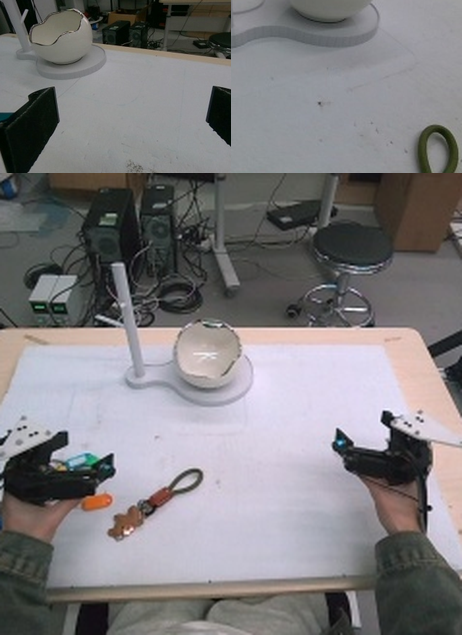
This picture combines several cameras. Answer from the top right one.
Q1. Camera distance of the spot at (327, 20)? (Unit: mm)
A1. 339 millimeters

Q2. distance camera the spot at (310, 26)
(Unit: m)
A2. 0.337 meters

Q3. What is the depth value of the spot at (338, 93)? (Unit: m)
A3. 0.275 meters

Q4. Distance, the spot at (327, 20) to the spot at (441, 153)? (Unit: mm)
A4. 202 millimeters

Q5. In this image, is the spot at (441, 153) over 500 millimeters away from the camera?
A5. No

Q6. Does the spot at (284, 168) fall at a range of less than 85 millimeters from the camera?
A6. No

